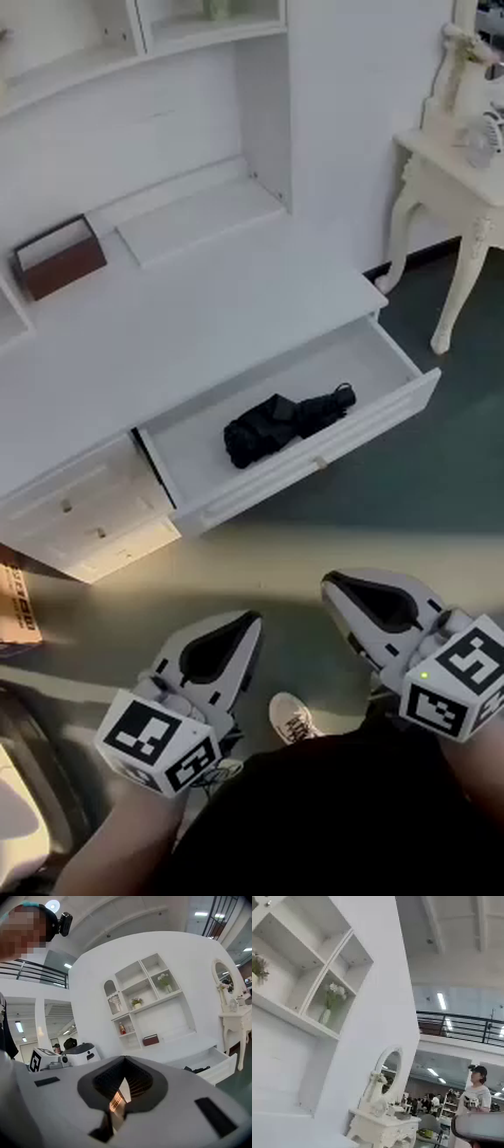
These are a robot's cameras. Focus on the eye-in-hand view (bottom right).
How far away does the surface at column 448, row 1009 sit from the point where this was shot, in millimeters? It's about 5940 mm away.
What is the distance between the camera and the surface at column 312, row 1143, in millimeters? Roughly 546 mm from the viewpoint.
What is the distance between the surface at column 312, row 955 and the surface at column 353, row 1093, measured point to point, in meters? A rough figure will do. approx 1.18 m
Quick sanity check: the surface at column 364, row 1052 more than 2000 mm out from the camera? No.
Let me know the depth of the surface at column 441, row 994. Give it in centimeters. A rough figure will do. Somewhere near 572 cm.
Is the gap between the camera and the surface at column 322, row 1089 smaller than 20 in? No.
